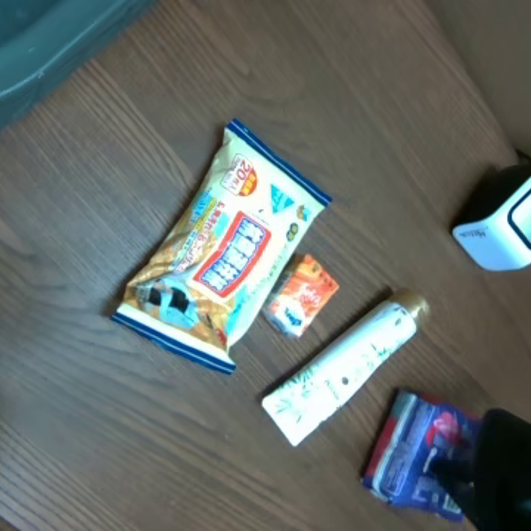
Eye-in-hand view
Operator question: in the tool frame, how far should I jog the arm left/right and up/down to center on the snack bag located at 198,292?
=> left 0.016 metres, down 0.154 metres
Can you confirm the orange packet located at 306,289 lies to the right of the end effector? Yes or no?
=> yes
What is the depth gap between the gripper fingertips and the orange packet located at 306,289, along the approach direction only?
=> 0.365 metres
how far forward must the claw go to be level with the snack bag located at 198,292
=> 0.334 metres
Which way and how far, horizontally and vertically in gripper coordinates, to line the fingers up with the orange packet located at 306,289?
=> right 0.094 metres, down 0.168 metres
